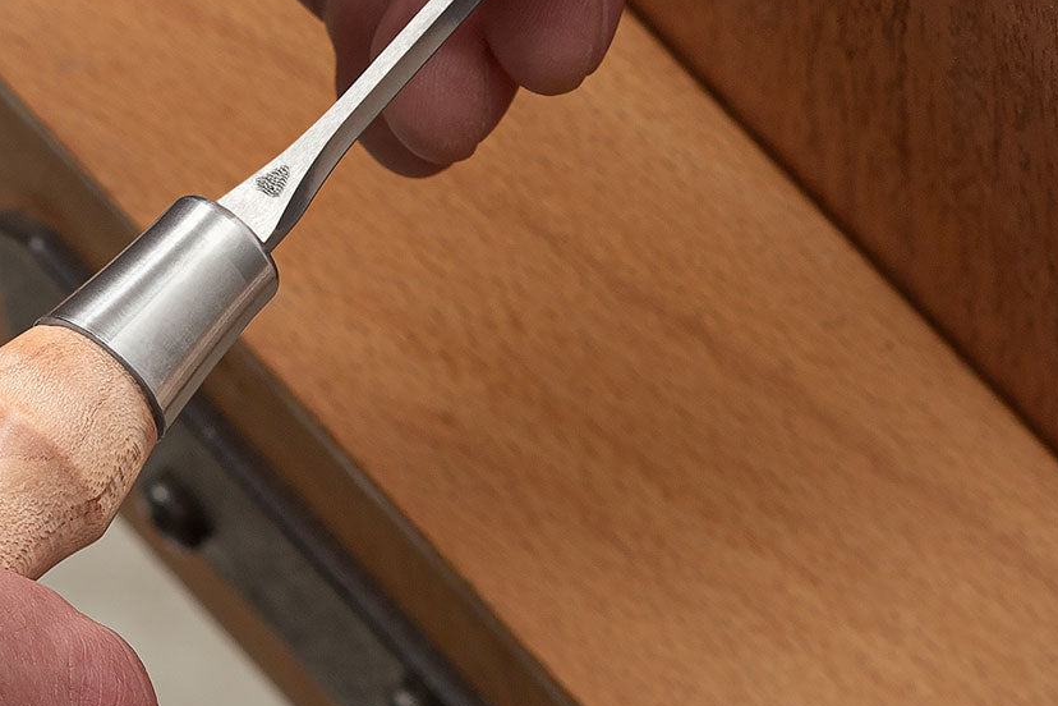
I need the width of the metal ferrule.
0.7 inches.

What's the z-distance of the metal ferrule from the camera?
11.6 inches.

